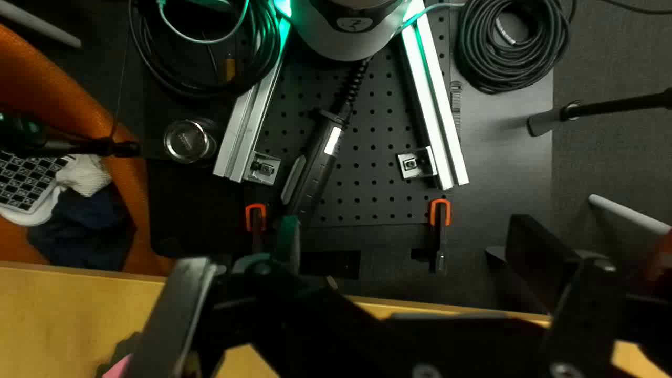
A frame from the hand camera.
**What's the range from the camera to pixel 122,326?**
about 58 centimetres

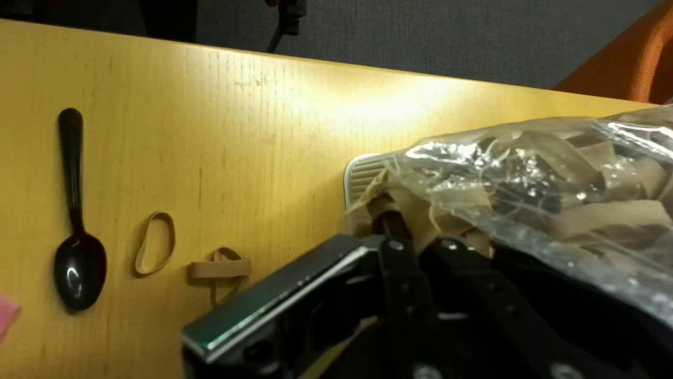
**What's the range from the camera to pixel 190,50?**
about 35 centimetres

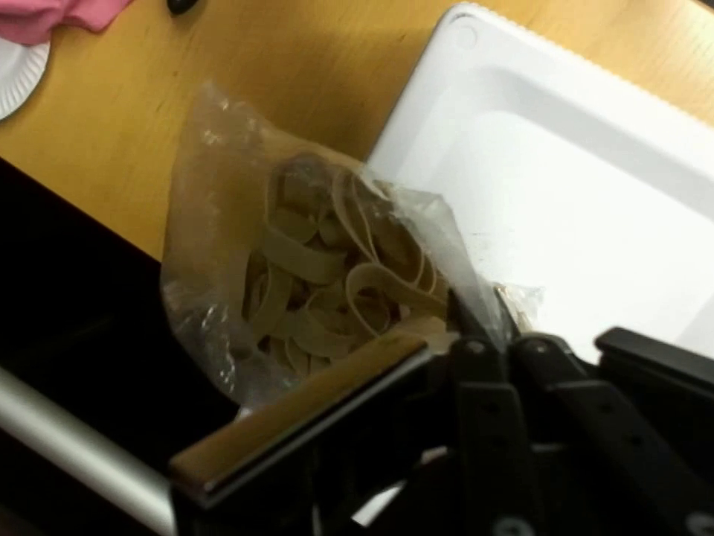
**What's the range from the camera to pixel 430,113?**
about 33 centimetres

